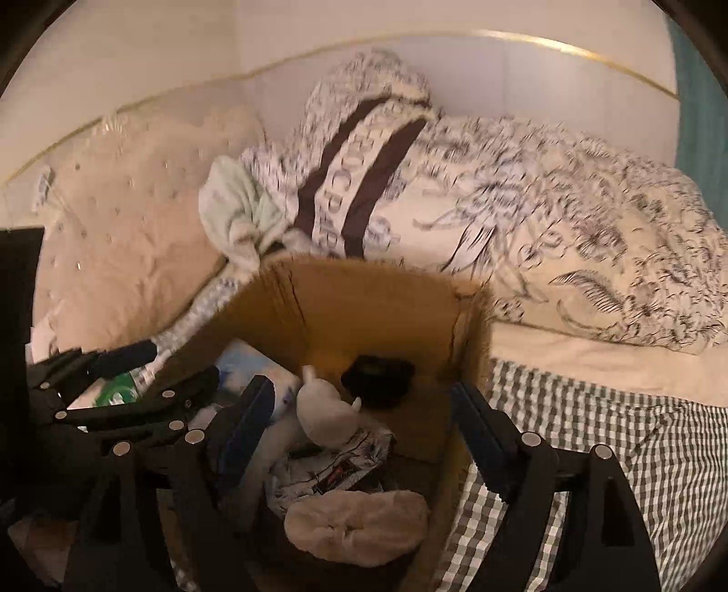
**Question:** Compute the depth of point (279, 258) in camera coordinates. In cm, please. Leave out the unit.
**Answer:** 28.9

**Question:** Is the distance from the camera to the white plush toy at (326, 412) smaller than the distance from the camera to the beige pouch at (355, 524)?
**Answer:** no

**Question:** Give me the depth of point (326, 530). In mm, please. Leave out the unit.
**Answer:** 132

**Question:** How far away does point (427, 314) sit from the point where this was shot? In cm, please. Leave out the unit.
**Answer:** 25.8

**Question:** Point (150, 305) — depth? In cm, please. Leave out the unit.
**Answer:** 38.9

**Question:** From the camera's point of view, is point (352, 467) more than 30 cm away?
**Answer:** no

